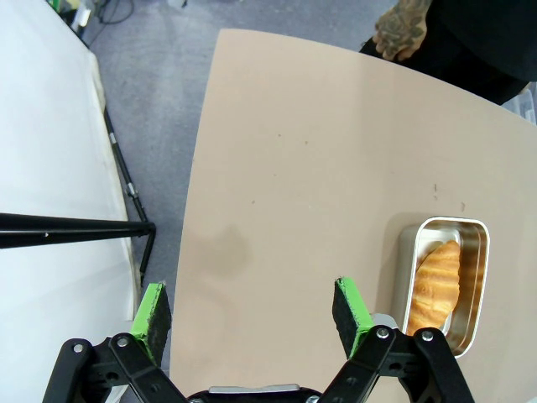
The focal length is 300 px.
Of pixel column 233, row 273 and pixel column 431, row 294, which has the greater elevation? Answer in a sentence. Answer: Pixel column 431, row 294 is higher.
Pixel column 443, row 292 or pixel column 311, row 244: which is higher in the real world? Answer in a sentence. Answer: It's pixel column 443, row 292.
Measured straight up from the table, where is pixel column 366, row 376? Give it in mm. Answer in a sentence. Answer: Its height is 276 mm.
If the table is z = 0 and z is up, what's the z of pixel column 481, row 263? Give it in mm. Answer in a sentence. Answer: Its height is 48 mm.
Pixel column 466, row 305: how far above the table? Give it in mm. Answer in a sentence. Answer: It's 30 mm up.
